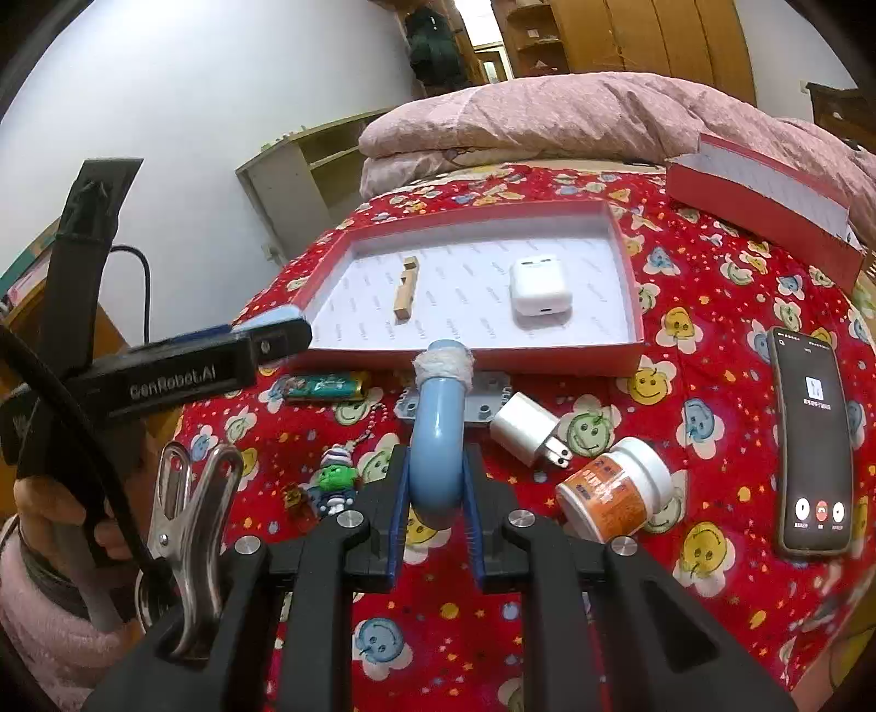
length of the blue curved tube at (436,441)	2 in
more remote of the bedspread at (713,287) and the blue curved tube at (436,441)	The bedspread
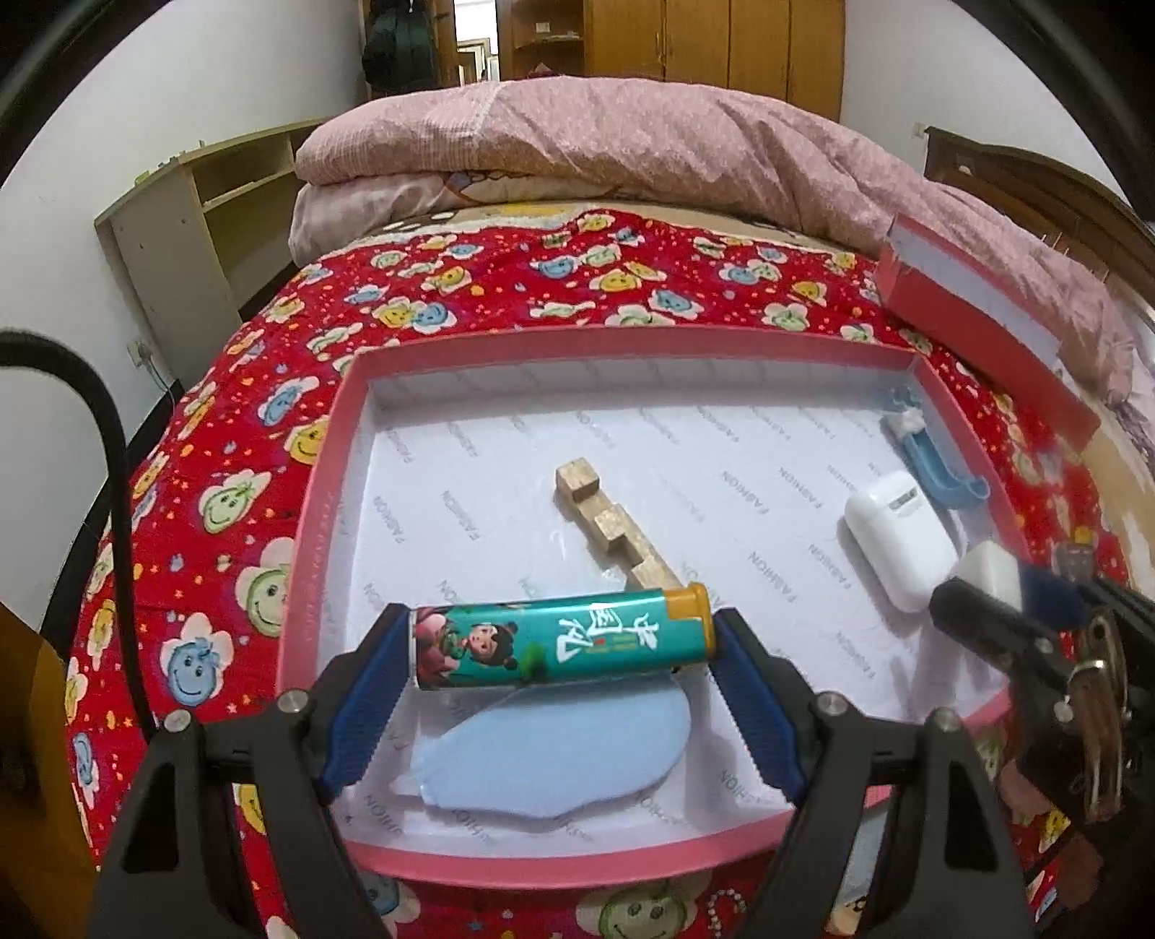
more remote of the red flower-print bedspread at (218,493) and the lighter at (607,633)	The red flower-print bedspread
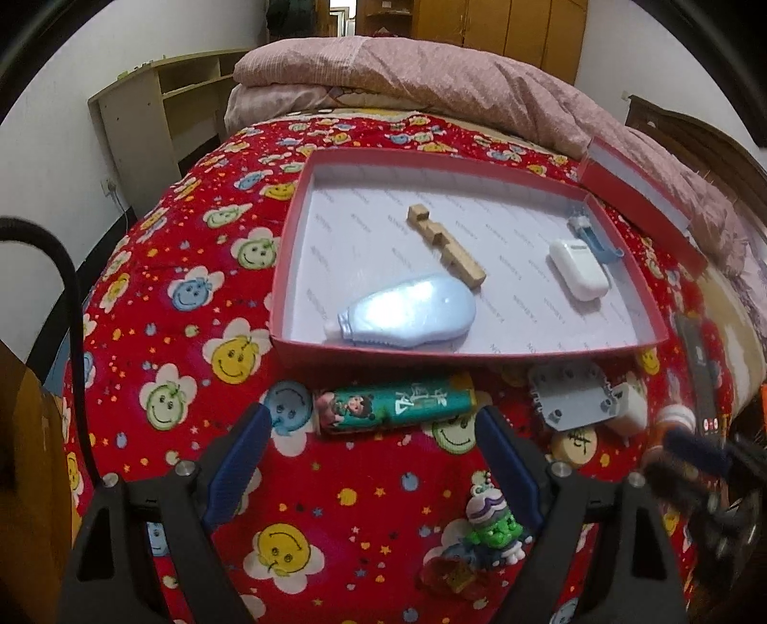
more remote of the blue clip at (605,254) and the teal cartoon-printed tube at (347,410)	The blue clip
